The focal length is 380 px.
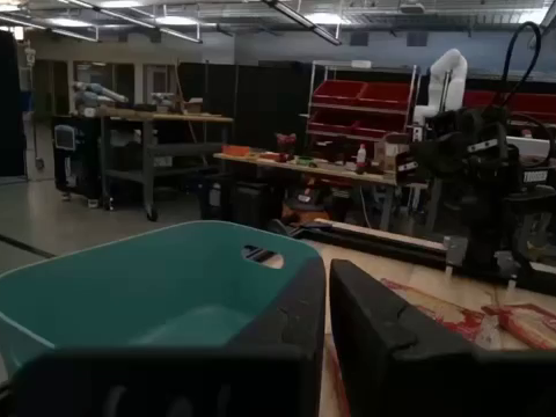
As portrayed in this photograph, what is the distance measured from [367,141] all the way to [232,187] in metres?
1.223

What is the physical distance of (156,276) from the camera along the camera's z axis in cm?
43.2

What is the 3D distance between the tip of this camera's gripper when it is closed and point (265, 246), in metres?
0.353

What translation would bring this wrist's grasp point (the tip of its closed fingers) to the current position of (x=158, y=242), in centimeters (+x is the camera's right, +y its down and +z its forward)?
(-15.0, 1.8, 31.8)

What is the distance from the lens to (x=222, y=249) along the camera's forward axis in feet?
1.597

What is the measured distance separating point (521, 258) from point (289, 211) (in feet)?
7.622

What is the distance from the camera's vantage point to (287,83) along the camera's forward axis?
3.743 m

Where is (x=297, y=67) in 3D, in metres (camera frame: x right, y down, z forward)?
(0.192, -1.396, 3.723)

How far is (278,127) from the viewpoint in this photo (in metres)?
3.739

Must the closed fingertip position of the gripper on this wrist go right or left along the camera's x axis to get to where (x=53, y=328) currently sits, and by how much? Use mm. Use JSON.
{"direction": "left", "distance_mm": 211}

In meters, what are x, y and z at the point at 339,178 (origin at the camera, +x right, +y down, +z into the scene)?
(0.476, -0.226, 2.859)

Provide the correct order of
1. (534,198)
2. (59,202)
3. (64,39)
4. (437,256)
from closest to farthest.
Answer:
(534,198) → (437,256) → (59,202) → (64,39)

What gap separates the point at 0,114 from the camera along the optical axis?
13.697ft

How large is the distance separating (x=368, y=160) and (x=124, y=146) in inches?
91.27

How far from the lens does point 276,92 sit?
149.11 inches

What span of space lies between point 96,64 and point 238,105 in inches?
91.65

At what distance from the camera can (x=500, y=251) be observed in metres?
0.669

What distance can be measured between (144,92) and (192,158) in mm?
1757

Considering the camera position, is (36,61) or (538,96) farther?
(36,61)

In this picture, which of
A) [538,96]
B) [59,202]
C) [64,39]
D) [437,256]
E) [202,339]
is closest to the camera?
[202,339]

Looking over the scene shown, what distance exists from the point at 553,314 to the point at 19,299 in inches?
27.15

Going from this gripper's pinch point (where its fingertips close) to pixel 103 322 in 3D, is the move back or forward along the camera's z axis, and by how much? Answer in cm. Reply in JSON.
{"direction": "forward", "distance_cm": 27.3}

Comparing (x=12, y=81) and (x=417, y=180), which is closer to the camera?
(x=417, y=180)

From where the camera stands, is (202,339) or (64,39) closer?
(202,339)

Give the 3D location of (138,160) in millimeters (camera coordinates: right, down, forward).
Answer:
(-1348, -465, 3708)

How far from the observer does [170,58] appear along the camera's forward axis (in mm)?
4853

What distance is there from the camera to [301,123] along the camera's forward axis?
3.639 meters
